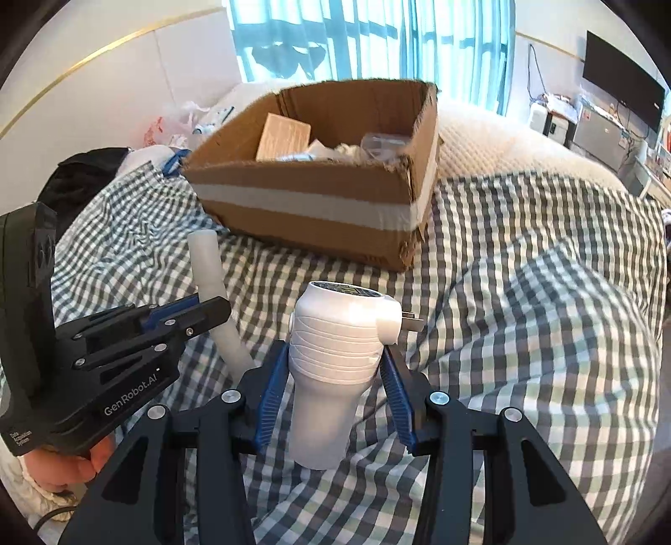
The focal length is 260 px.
Which one's nearer, the smaller carton at [283, 136] or pixel [411, 395]?
=> pixel [411, 395]
In the actual world, pixel [348, 229] is how far from the smaller carton at [283, 136] in centimetres?
=> 21.1 centimeters
Let me know the depth of pixel [348, 229]. I need it in centimetres.
=> 24.0 centimeters
How far into the scene is pixel [254, 273], counting from the camera in centimetres?
=> 29.9 centimeters
Report the depth difference of pixel [253, 286] with respect to pixel [263, 171]. I need it in centimetres.
=> 8.5 centimeters
